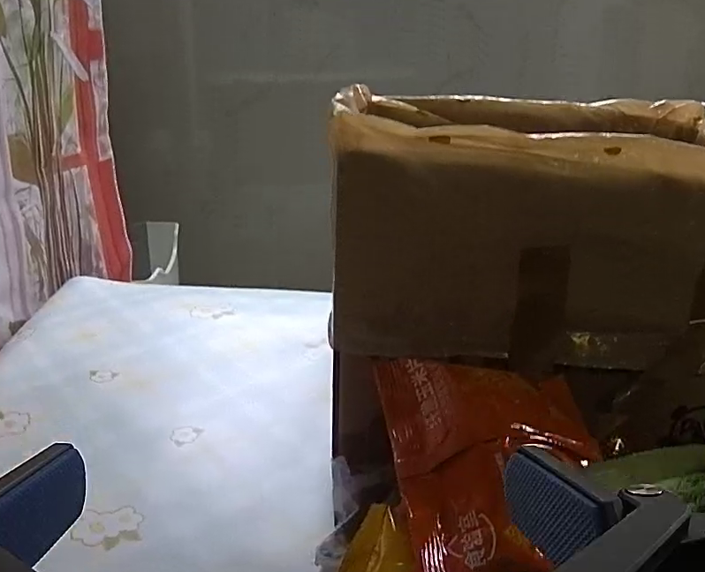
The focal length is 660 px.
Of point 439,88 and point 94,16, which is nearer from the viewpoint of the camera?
point 94,16

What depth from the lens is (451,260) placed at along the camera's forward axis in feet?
1.12

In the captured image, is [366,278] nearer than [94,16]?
Yes

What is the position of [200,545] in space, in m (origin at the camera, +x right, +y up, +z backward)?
(-0.084, -0.148, -0.349)

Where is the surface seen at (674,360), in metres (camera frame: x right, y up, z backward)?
(0.190, -0.043, -0.355)

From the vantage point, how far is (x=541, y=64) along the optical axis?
5.178ft

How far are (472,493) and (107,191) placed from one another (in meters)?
0.78

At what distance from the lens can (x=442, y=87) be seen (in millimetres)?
1576

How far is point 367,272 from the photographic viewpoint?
34.9 centimetres

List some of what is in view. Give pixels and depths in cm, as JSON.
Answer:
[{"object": "cardboard box", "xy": [570, 228], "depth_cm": 32.8}]

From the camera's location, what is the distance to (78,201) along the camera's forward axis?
0.78m

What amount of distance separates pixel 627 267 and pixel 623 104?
0.755 feet

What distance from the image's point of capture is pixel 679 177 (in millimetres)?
312

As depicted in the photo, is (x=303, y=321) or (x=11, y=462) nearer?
(x=11, y=462)

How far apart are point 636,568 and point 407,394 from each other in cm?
23.0

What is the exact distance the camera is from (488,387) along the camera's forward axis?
11.51 inches

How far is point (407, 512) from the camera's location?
25.7 cm

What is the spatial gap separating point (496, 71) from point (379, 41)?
0.30 metres
